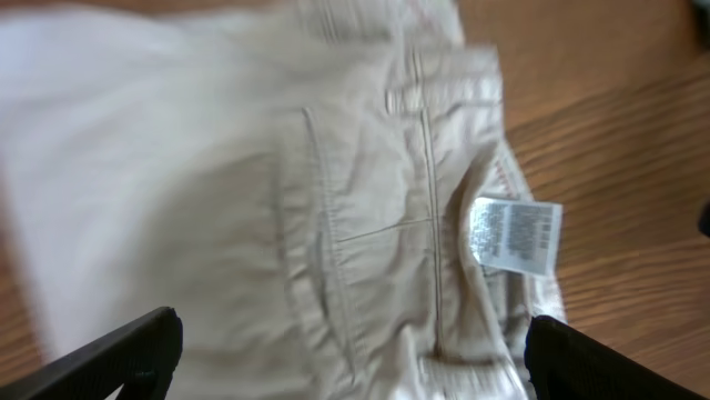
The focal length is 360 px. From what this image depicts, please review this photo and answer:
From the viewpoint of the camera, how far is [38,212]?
21.5cm

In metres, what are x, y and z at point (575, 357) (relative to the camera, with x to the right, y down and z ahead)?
(0.046, 0.033, 0.075)

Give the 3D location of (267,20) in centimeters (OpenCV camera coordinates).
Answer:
(-5.3, -10.7, 21.2)

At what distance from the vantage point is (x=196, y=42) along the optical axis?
0.688 ft

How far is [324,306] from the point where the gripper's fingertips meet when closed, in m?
0.157

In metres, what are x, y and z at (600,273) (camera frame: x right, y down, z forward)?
(0.183, 0.054, 0.268)

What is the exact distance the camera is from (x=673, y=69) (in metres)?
0.248

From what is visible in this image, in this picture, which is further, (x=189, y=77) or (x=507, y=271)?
(x=507, y=271)

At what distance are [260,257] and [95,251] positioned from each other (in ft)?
0.329

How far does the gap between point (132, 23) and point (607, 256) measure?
0.351 metres

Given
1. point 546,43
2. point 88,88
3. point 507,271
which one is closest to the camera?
point 88,88

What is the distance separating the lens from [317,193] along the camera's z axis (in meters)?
0.233

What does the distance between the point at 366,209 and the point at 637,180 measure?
7.85 inches

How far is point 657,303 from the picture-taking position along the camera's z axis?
27.9 cm

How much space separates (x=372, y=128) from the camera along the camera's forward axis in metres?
0.230

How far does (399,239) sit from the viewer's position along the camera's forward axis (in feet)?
0.804

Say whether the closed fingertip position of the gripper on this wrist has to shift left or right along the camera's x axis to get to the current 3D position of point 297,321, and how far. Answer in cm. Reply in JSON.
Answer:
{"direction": "left", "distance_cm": 3.9}

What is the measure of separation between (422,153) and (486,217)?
6.1 centimetres

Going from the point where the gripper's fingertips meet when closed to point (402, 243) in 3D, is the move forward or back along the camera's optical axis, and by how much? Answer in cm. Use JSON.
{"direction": "forward", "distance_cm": 15.0}

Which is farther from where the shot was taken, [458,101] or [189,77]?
[458,101]

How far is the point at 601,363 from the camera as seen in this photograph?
0.067 meters

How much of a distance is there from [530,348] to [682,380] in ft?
1.044

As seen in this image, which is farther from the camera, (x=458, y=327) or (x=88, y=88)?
(x=458, y=327)

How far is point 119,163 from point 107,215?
3.3cm

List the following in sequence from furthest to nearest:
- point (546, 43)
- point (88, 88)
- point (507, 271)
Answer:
point (507, 271)
point (546, 43)
point (88, 88)

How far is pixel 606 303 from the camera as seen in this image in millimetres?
273

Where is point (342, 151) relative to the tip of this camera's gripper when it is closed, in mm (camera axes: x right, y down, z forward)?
(-9, -65, 135)
